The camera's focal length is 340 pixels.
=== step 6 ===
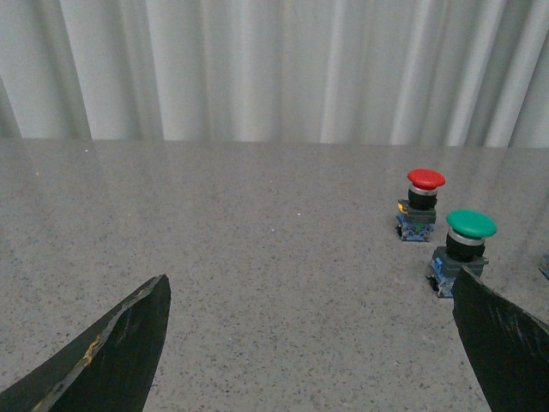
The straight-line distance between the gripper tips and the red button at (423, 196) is 30 centimeters.
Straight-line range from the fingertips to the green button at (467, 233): 23 centimeters.
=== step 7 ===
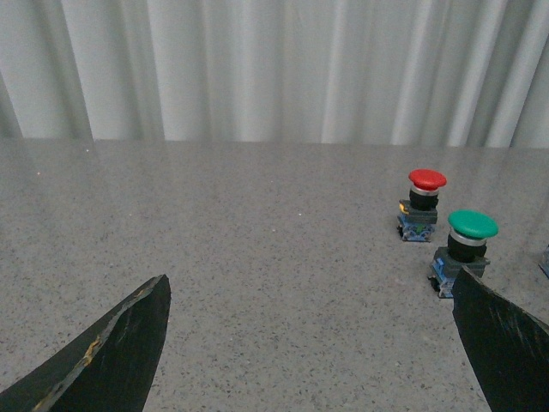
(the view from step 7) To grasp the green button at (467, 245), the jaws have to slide right.
